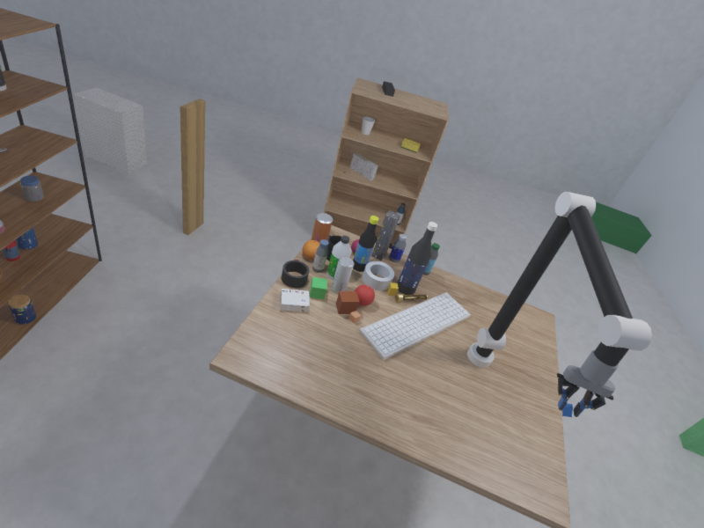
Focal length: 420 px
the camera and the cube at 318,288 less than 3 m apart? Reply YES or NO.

YES.

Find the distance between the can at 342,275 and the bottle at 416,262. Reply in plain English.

~0.27 m

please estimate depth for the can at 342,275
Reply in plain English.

It's 1.45 m away.

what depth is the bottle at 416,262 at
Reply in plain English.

1.49 m or so.

